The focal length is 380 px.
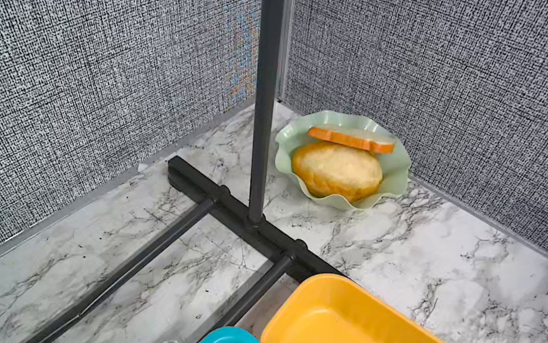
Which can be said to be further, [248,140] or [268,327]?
[248,140]

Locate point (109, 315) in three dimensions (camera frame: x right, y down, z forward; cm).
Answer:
(-21.5, 17.7, 46.4)

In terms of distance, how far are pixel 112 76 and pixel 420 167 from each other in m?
0.571

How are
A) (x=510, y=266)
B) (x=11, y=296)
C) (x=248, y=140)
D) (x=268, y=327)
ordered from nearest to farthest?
(x=268, y=327)
(x=11, y=296)
(x=510, y=266)
(x=248, y=140)

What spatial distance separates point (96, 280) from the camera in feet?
1.629

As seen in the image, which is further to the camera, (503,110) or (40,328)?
(503,110)

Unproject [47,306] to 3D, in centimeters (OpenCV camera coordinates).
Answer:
(-29.8, 16.6, 46.0)

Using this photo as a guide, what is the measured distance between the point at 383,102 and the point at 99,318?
1.966 ft

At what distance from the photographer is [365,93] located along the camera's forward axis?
30.50 inches

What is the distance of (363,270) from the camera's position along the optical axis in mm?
563

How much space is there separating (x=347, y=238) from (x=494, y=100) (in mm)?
301

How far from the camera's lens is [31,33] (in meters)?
0.479

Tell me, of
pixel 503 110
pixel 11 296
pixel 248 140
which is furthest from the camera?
pixel 248 140

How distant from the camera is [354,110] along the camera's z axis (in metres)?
0.803

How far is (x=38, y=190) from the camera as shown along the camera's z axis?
559mm

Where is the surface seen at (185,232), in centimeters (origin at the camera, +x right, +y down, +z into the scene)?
(-13.4, 8.8, 56.6)

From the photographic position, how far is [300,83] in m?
0.859

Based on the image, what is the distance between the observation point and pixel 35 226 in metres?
0.545

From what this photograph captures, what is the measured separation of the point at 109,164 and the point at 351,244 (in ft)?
1.384

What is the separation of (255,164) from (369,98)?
0.371m

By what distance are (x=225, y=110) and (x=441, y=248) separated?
473mm

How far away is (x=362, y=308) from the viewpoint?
0.474m

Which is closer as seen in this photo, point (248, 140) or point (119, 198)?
point (119, 198)
